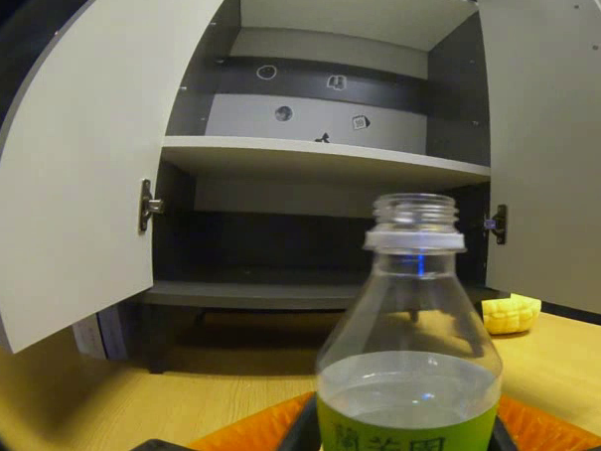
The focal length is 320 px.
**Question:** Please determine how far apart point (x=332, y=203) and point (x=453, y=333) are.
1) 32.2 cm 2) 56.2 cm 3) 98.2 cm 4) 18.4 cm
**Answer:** 2

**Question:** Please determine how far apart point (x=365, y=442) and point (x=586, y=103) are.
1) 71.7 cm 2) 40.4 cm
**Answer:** 2

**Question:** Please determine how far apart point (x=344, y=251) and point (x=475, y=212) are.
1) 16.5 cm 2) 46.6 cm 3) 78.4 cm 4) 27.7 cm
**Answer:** 4

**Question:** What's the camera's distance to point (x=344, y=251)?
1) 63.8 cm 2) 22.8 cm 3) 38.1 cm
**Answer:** 1

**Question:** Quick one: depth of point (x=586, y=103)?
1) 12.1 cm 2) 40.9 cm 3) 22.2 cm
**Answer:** 3

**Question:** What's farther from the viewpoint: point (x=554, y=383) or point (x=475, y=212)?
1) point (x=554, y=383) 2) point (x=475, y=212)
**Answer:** 2

